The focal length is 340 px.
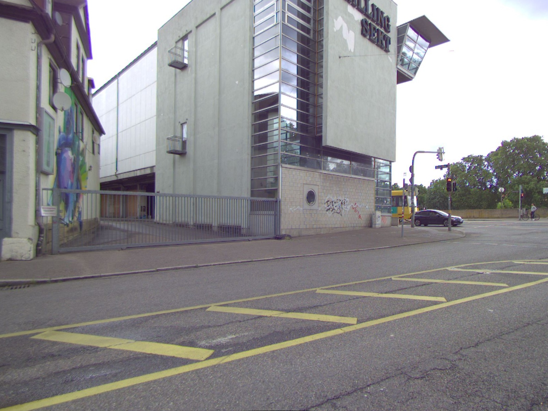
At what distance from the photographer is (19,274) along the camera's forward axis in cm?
768

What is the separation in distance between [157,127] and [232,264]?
70.7 feet

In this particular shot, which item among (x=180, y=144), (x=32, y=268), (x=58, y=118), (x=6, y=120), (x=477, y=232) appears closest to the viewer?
(x=32, y=268)

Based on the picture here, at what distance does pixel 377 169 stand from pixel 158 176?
17.0 metres

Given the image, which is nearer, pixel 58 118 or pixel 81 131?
pixel 58 118

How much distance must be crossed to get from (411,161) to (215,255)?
2071 cm

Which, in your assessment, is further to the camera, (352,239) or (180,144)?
(180,144)

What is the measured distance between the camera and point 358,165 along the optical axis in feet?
74.3

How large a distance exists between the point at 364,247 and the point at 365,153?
32.8ft

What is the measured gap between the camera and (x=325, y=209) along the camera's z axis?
20322 mm

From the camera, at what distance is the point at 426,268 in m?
7.85

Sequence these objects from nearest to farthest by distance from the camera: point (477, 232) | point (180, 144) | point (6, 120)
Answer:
point (6, 120)
point (477, 232)
point (180, 144)

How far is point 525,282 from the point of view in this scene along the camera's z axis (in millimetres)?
6519

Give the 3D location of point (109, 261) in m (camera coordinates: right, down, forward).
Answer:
(-4.50, 1.49, 9.34)

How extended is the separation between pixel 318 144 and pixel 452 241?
362 inches

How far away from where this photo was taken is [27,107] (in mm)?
9685

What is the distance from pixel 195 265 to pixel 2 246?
5.18 m

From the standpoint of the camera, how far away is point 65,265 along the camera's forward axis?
868 centimetres

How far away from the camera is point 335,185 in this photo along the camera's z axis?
2105cm

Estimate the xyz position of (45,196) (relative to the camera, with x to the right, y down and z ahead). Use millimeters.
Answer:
(-7683, -295, 11515)

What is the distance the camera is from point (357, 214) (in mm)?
22703

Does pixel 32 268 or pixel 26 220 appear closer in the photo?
pixel 32 268

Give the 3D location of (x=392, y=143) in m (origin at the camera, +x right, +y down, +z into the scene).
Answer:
(8.41, -4.21, 23.79)
